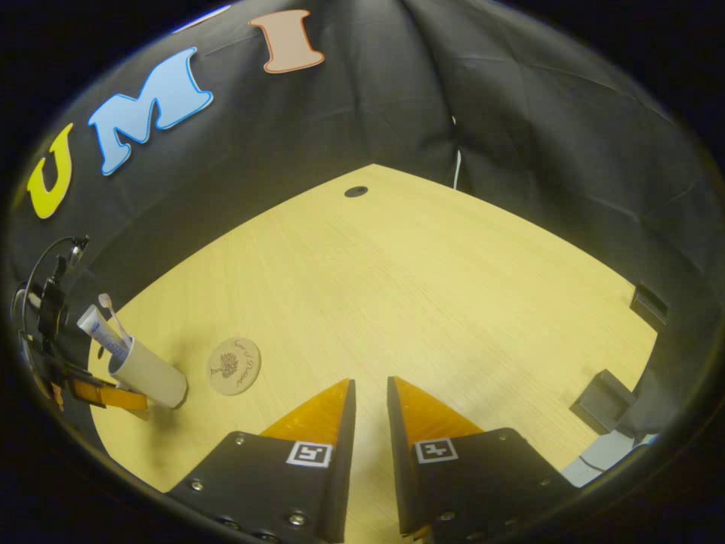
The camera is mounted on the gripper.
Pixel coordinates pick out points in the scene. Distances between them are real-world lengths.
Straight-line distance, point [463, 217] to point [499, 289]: 17.6 centimetres.
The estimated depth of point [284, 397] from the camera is 22.5 centimetres.
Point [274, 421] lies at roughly 20.4 centimetres from the camera.
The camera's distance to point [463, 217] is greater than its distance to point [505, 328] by 15.7 centimetres.
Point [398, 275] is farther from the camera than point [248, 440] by 25.8 centimetres.
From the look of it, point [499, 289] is 26.0 centimetres from the camera.
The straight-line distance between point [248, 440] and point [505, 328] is 25.4 centimetres.
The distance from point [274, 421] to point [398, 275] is 25.7 centimetres.
